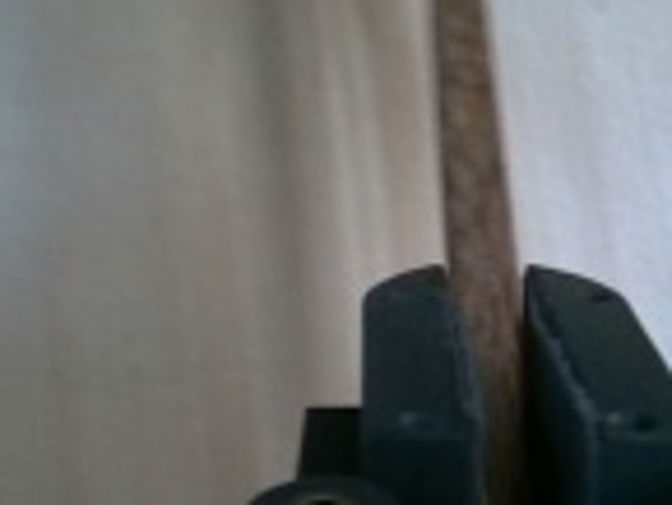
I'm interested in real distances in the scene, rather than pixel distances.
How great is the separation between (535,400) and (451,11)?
0.145 feet

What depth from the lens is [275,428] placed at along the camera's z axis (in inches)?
7.04

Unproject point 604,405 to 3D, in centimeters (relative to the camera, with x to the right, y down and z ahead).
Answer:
(2.1, 1.2, 7.7)

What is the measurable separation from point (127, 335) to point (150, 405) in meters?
0.013

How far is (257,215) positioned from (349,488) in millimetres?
118

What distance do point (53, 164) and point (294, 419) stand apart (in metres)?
0.065

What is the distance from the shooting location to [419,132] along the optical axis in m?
0.190

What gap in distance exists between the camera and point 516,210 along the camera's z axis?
0.609 ft

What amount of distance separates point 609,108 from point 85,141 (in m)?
0.098

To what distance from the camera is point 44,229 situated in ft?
0.618

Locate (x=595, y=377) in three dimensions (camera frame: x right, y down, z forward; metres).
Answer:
(0.021, 0.010, 0.081)

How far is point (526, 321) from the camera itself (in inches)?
3.77

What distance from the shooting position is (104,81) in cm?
19.4

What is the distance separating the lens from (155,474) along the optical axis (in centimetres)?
17.8

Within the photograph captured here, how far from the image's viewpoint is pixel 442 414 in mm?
77

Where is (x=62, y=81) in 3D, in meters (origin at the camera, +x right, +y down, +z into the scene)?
(-0.051, -0.032, 0.195)

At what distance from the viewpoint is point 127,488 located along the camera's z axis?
0.583ft

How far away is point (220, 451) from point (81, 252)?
4.5 cm
